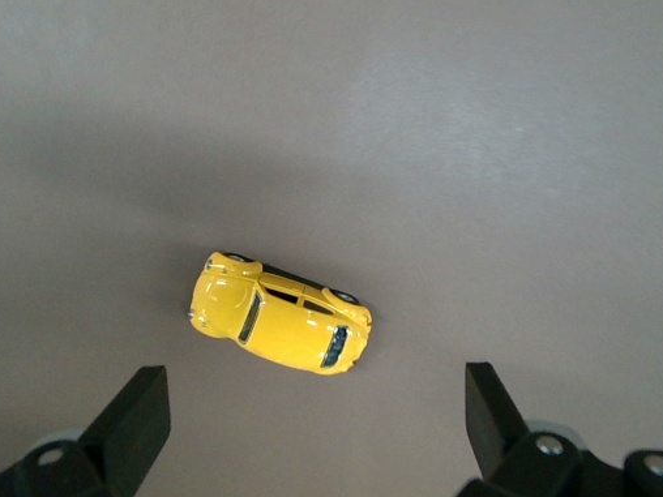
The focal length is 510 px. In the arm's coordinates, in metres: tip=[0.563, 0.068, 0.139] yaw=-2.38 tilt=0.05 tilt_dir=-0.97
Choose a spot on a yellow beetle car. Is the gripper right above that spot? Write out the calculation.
Yellow beetle car: pixel (291, 321)
Where the gripper would land: (329, 270)
Offset right in the image ≈ -0.019 m
Offset up in the image ≈ -0.019 m
Image right, in the arm's axes = (cos(yaw), sin(yaw)) = (cos(-2.38), sin(-2.38)) = (-0.724, -0.690)
Image up, in the arm's axes = (-sin(yaw), cos(yaw)) = (0.690, -0.724)
Move = offset right × image right + offset up × image up = -0.019 × (-0.724, -0.690) + (-0.019) × (0.690, -0.724) = (0.001, 0.027) m
New position = tip + move = (0.563, 0.068) + (0.001, 0.027) = (0.564, 0.095) m
Distance to move = √(0.001² + 0.027²) = 0.027 m
Lined up (within 0.02 m)? 0.027 ≥ 0.02, so no
